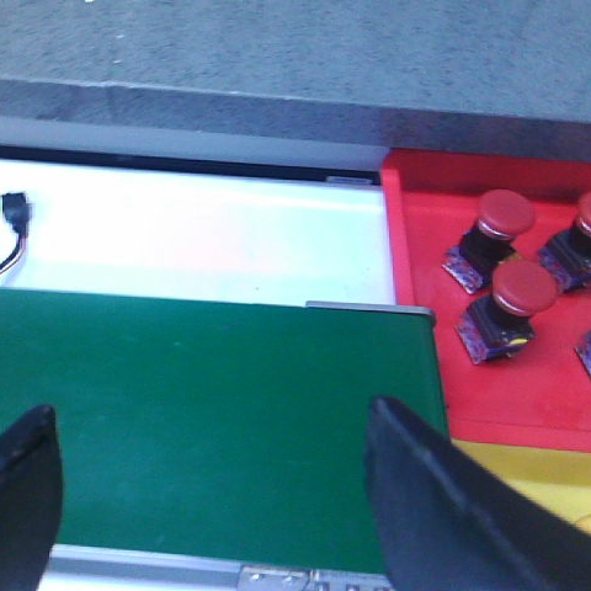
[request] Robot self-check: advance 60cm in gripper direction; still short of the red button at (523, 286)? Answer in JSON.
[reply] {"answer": false}
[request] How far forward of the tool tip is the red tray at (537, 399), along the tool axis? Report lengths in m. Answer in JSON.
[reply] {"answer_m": 0.259}
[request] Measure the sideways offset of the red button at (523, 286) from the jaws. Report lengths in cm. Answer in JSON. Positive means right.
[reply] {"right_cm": 18.6}
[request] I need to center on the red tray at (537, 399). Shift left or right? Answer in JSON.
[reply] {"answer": "right"}
